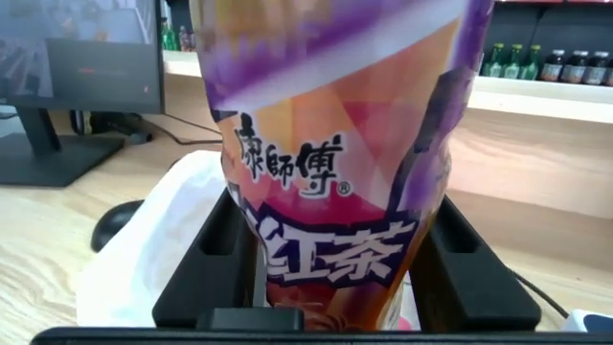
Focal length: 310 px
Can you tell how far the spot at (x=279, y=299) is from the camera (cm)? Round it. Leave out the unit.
9
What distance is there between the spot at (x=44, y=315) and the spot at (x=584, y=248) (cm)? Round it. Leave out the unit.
59
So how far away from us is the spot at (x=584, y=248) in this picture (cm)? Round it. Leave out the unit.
38
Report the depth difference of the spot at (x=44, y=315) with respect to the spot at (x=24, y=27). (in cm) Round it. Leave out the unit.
-18
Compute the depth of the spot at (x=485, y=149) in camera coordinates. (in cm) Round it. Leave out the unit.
47
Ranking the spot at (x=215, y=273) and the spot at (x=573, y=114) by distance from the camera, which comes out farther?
spot at (x=573, y=114)
